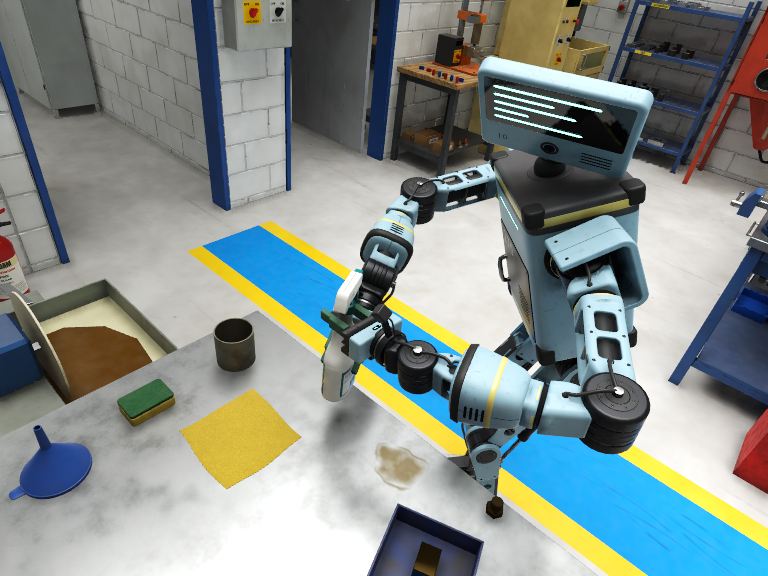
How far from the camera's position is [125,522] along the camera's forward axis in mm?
869

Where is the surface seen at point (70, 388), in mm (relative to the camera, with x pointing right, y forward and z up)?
(-930, 1487, -298)

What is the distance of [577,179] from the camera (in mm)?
1090

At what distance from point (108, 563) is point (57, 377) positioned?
0.80m

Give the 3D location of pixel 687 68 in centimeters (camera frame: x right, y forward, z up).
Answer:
(302.5, 499.8, 218.8)

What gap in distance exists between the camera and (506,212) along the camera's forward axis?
125.5cm

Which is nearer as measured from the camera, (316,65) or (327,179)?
(327,179)

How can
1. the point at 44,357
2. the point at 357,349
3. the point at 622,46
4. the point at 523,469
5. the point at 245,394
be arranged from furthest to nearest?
the point at 622,46, the point at 523,469, the point at 44,357, the point at 245,394, the point at 357,349

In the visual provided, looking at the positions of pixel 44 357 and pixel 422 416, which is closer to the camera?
pixel 44 357

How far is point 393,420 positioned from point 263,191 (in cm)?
291.3

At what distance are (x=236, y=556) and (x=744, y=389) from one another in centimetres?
243.0

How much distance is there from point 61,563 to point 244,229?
2690 millimetres

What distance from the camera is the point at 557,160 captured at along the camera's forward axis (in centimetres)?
107.3

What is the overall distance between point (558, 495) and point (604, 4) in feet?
17.34

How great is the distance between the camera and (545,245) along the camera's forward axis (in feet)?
3.39

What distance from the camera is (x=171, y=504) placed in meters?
0.90

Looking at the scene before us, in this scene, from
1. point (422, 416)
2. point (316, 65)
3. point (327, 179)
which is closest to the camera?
point (422, 416)

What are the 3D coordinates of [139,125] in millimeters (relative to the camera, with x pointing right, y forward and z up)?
(-2146, 4402, 1427)

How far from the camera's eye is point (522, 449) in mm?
2121

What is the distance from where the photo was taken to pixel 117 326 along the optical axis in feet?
5.64

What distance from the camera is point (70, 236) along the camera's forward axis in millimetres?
3056

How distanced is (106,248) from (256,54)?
1501mm

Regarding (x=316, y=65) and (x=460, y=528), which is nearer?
(x=460, y=528)
